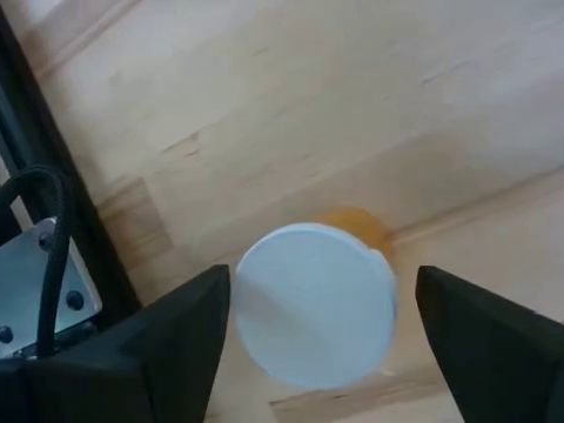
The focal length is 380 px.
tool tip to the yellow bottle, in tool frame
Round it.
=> left by 0 cm / down by 0 cm / back by 1 cm
